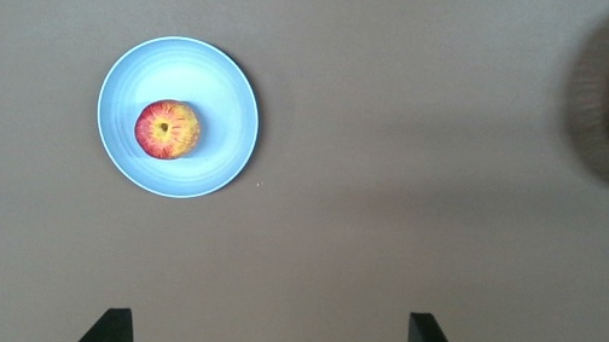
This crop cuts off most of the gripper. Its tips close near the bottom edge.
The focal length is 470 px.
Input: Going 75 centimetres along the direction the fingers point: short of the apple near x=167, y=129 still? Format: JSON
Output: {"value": false}
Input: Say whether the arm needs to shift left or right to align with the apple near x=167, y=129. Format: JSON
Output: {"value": "left"}
